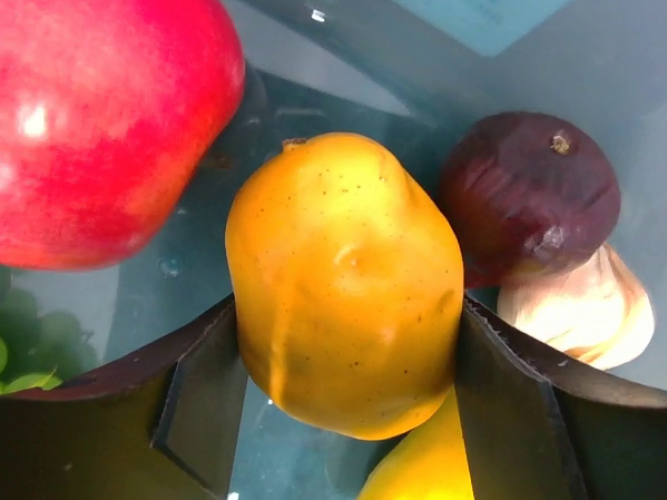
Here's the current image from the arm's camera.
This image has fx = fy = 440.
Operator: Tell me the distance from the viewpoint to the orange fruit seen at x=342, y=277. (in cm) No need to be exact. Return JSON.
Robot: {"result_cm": 10}
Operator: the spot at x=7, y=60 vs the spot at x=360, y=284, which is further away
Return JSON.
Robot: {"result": "spot at x=360, y=284"}
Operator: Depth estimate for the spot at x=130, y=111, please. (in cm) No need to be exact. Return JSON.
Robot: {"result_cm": 8}
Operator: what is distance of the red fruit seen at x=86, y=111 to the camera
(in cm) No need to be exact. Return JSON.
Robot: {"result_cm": 8}
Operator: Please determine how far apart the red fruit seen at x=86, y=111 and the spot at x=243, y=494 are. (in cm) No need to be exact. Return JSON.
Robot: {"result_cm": 8}
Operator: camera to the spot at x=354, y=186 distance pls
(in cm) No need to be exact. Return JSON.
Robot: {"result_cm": 10}
